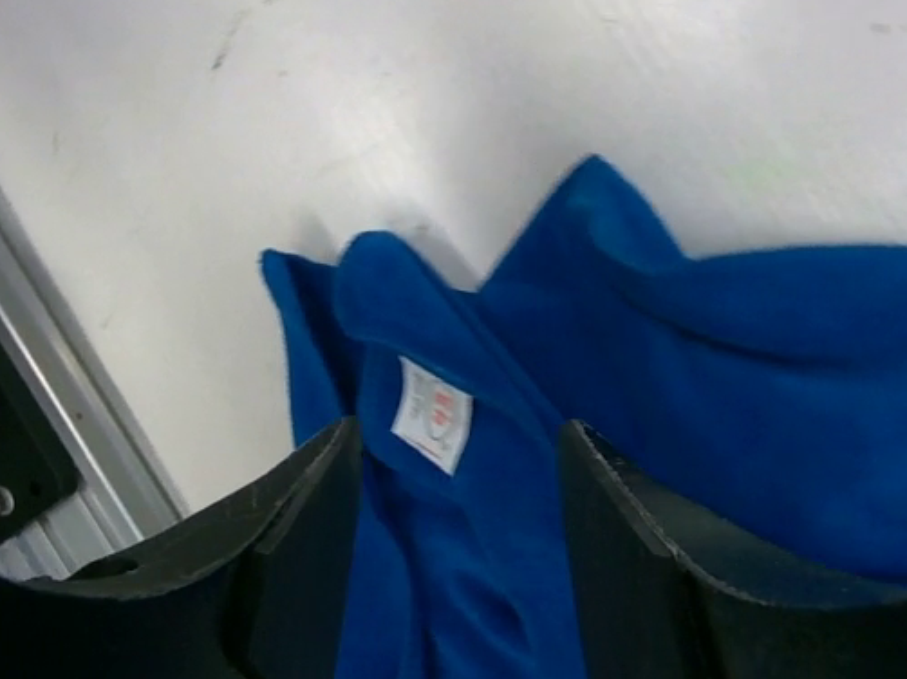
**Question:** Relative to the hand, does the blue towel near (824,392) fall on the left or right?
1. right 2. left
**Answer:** 1.

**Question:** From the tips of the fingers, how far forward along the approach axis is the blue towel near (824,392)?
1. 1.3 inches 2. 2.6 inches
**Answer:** 1.

